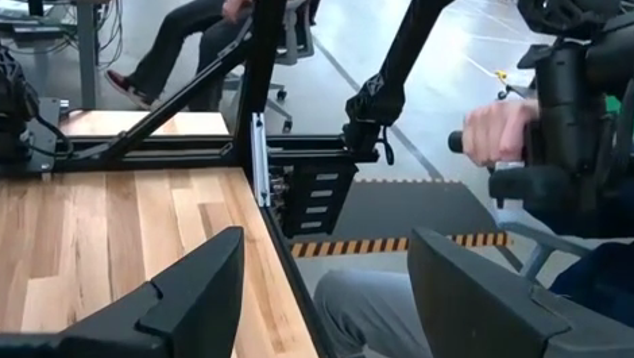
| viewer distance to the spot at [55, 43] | 2.490 metres |
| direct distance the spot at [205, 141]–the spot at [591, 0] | 0.601 metres |
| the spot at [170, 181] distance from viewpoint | 0.710 metres |
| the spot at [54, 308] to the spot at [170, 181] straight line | 0.274 metres |
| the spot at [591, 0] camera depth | 0.390 metres |
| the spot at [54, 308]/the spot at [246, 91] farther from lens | The spot at [246, 91] |
